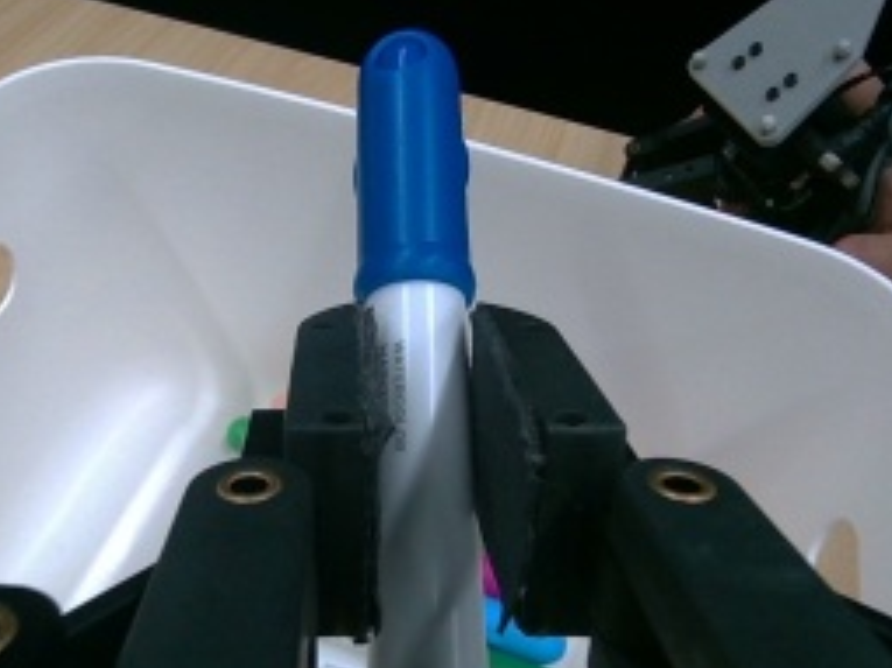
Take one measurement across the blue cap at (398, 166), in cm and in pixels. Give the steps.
Real size: about 1.6 cm
Edges: (357, 165), (465, 168)
Size in the image = sqrt((465 - 357)^2 + (168 - 165)^2) = 108 px
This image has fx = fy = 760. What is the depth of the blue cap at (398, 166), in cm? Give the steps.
Depth = focal length * real size / size in the image = 760 * 1.6 / 108 = 11.3 cm
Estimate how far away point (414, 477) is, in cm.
9.6
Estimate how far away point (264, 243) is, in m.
0.256
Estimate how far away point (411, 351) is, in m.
0.101
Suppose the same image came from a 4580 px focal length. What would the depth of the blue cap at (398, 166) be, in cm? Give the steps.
Depth = focal length * real size / size in the image = 4580 * 1.6 / 108 = 67.9 cm
